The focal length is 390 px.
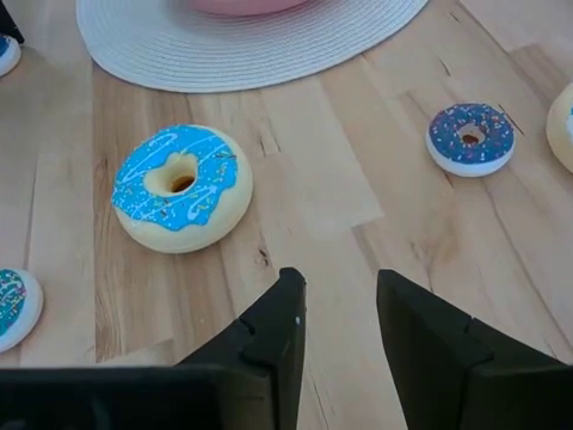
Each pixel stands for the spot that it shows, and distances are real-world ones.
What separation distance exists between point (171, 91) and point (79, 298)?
0.167 meters

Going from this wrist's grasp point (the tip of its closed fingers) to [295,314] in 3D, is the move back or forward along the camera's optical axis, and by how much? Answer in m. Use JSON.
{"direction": "back", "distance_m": 0.029}

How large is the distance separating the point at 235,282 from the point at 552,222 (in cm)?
17.4

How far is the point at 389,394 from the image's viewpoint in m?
0.175

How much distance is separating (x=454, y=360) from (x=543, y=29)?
1.006 ft

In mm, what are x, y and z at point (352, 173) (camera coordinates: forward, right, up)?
(239, 41, 25)

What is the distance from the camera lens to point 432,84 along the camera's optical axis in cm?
26.4

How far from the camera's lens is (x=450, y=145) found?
22.0 cm

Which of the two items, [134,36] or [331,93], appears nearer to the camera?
[331,93]

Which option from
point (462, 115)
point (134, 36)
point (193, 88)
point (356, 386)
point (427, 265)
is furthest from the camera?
point (134, 36)

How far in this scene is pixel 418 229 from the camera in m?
0.213

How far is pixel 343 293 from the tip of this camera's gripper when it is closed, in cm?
9.8

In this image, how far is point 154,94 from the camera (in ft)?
1.020

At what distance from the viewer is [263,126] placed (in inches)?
10.76

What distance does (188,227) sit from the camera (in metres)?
0.211

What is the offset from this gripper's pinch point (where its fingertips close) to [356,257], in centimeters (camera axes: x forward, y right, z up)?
(10.3, 2.3, -0.3)

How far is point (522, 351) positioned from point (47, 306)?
249mm

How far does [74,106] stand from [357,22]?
23.7cm

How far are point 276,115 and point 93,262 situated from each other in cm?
15.2

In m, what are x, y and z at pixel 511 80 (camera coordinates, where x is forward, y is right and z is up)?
(0.253, 0.151, 0.090)

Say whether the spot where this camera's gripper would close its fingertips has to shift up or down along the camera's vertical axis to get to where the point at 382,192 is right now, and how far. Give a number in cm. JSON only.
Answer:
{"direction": "up", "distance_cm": 3.3}

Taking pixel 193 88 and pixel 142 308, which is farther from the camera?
pixel 193 88

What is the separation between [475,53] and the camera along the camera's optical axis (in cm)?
27.2

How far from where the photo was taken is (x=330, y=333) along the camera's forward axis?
0.636 ft

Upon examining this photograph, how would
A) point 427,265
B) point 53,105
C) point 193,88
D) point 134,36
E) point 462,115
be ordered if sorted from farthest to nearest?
point 134,36 → point 53,105 → point 193,88 → point 462,115 → point 427,265

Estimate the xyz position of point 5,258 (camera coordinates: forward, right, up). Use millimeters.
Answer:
(255, -179, -28)

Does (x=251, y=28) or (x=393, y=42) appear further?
(x=251, y=28)
